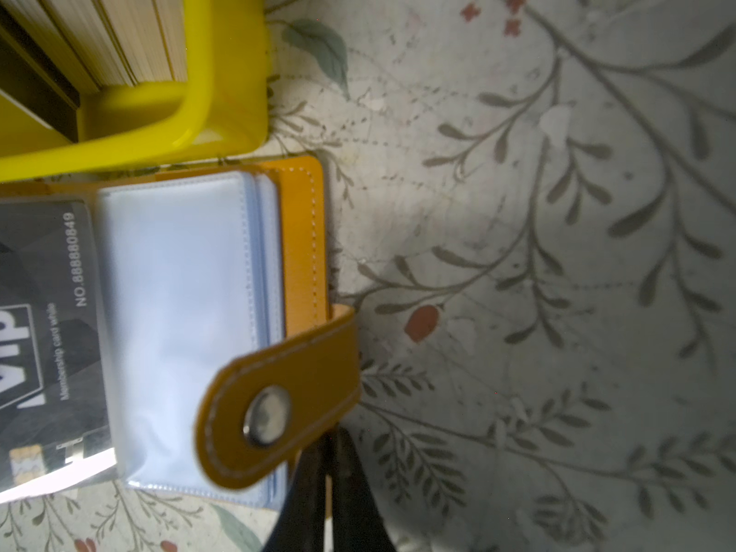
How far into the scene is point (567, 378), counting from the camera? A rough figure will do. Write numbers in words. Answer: eight centimetres
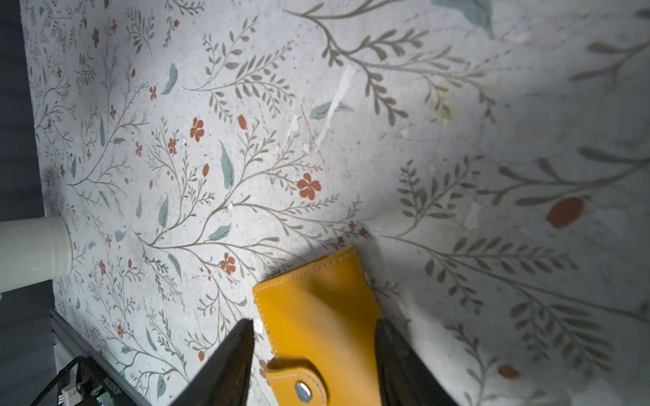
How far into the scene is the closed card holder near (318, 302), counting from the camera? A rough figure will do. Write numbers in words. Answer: eleven centimetres
